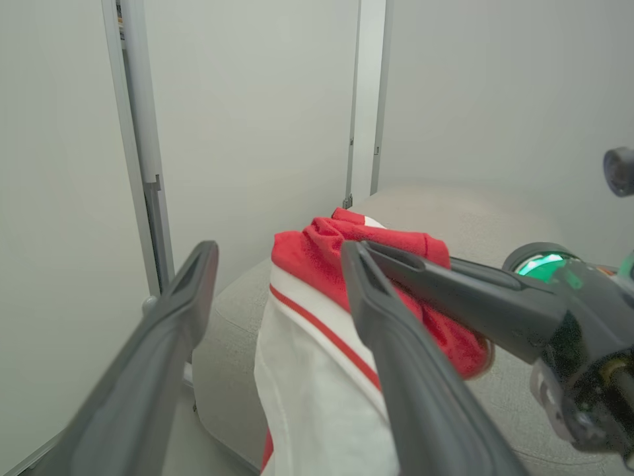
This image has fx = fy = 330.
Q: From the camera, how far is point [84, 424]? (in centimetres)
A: Looks like 5.1 cm.
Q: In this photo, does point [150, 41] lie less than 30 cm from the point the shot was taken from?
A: No.
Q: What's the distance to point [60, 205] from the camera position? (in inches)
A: 19.3 in or so.
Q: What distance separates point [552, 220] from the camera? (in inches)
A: Its depth is about 35.2 in.
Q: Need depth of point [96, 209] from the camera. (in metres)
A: It's 0.545 m away.
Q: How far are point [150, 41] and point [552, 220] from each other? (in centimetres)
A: The distance is about 104.0 cm.
